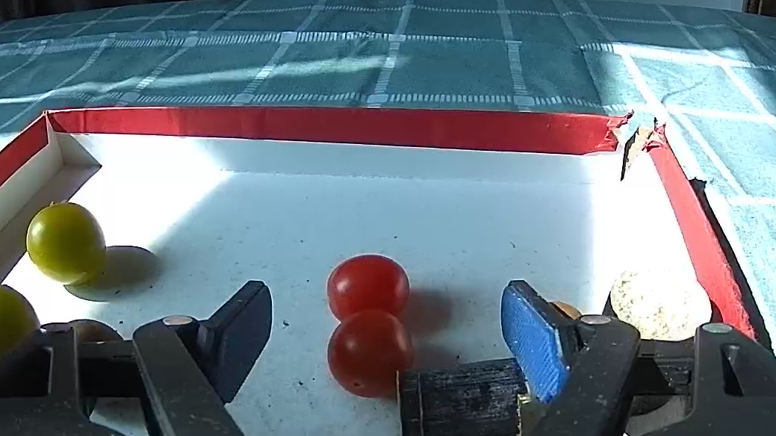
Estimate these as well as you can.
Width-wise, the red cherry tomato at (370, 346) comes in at 0.026m.
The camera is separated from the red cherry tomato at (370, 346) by 0.161m.
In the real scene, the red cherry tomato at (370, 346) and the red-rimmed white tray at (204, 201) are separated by 0.132m, point to point.
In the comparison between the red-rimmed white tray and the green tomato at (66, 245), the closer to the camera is the green tomato.
